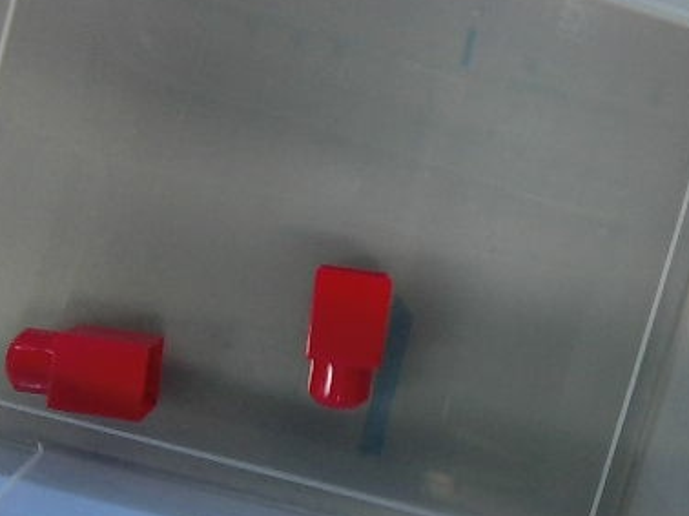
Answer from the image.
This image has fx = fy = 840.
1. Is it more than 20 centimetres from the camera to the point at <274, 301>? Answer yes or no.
Yes.
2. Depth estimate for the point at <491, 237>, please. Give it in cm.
Approx. 37.9 centimetres.
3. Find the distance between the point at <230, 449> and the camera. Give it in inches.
Approx. 15.1 inches.
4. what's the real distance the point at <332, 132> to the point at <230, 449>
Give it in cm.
Approx. 14.9 centimetres.
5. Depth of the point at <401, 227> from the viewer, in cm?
Approx. 37.9 centimetres.
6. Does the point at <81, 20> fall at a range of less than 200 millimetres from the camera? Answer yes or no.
No.
